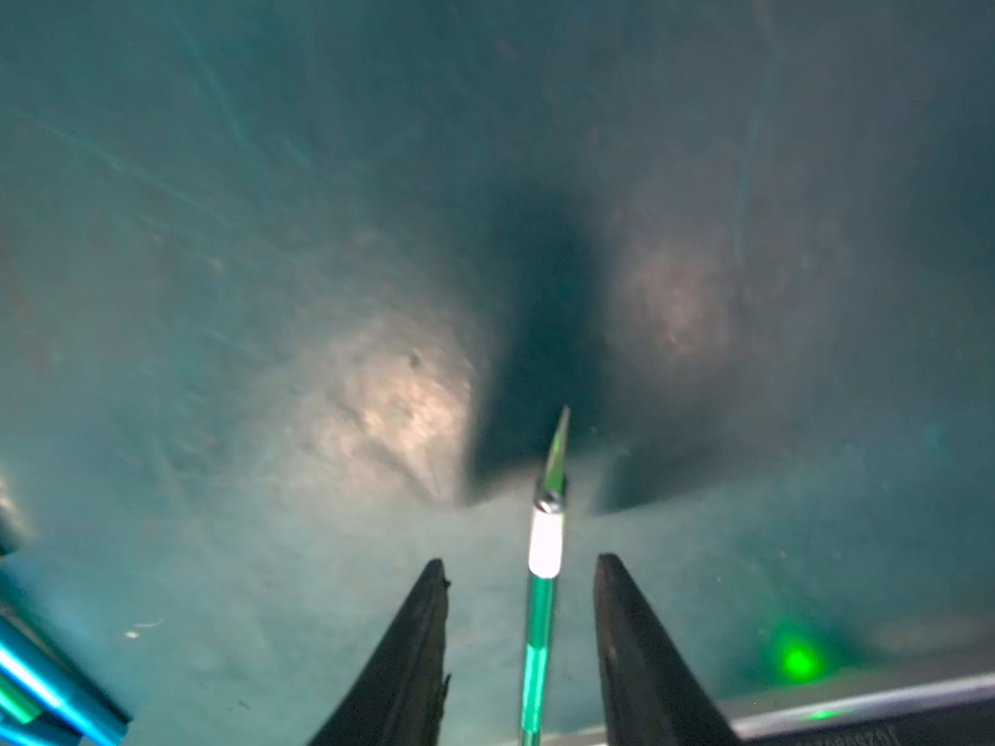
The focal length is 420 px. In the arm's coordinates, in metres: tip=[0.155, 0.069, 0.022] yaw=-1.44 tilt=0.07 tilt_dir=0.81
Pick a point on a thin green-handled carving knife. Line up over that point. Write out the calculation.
Thin green-handled carving knife: pixel (538, 607)
Going straight down, the gripper lands at: (518, 526)
Gap right in the picture: about 0.007 m
Gap up in the picture: about -0.026 m
Picture right, in the arm's axes = (cos(yaw), sin(yaw)) = (cos(-1.44), sin(-1.44)) = (0.130, -0.991)
Picture up, in the arm's axes = (-sin(yaw), cos(yaw)) = (0.991, 0.130)
Move = gap right * picture right + gap up * picture up = 0.007 * (0.130, -0.991) + (-0.026) * (0.991, 0.130) = (-0.025, -0.010) m
New position = tip + move = (0.155, 0.069) + (-0.025, -0.010) = (0.130, 0.059) m
Distance to move = sqrt((-0.025)^2 + (-0.010)^2) = 0.027 m
Already lined up (within 0.02 m)? 0.027 >= 0.02, so no
